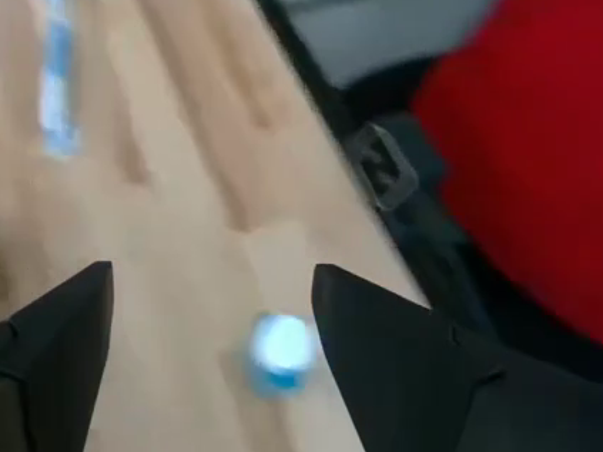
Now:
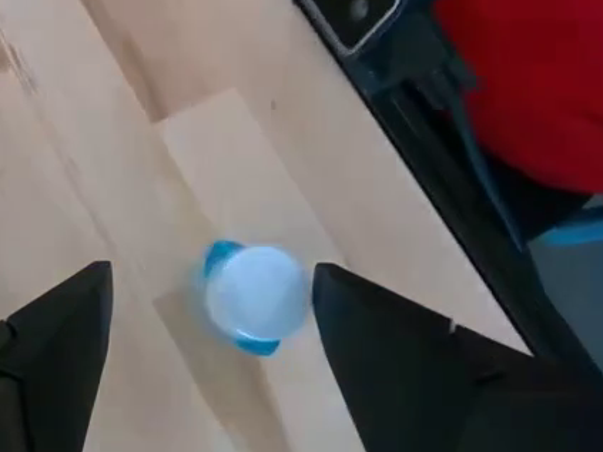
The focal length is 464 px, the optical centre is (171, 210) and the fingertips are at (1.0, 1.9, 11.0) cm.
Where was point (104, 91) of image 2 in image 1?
[204, 206]
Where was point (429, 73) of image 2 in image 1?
[437, 233]
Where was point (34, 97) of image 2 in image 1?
[160, 204]
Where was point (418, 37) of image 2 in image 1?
[428, 211]
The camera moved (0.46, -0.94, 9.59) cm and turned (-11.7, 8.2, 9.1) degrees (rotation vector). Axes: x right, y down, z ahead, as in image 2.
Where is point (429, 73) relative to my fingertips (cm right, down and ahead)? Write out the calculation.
In image 1: (437, 233)
Lens distortion: small
With the camera's turn undone = (437, 233) rotated by (11.7, -8.2, -9.1) degrees = (352, 104)
Parallax in x = 352 - 429 = -77 px
Pixels from centre = 352 - 171 = 181 px
Depth = (focal length · move right - pixels from centre · move ahead) / parallax = (464 · 0.46 - 181 · 9.59) / (-77) = (213.44 - 1735.79) / (-77) = -1522.35 / (-77) = 19.8 cm
Right of the camera ≈ 11.1 cm
Down from the camera ≈ -6.0 cm
Offset = (right, down, depth) - fingertips = (11.1, -6.0, 19.8) - (1.0, 1.9, 11.0) = (10.1, -7.9, 8.8) cm
Between the fingers? no
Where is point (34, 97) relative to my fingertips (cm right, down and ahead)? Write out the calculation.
In image 1: (160, 204)
Lens distortion: small
With the camera's turn undone = (160, 204) rotated by (11.7, -8.2, -9.1) degrees = (83, 114)
Parallax in x = 83 - 34 = 49 px
Pixels from centre = 83 - 171 = -88 px
Depth = (focal length · move right - pixels from centre · move ahead) / parallax = (464 · 0.46 - (-88) · 9.59) / 49 = (213.44 - (-843.92)) / 49 = 1057.36 / 49 = 21.6 cm
Right of the camera = (x - centre x) · depth / focal length = (34 - 171) · 21.6 / 464 = -6.4 cm
Down from the camera = (y - centre y) · depth / focal length = (97 - 210) · 21.6 / 464 = -5.3 cm
Offset = (right, down, depth) - fingertips = (-6.4, -5.3, 21.6) - (1.0, 1.9, 11.0) = (-7.4, -7.2, 10.6) cm
Between the fingers? no
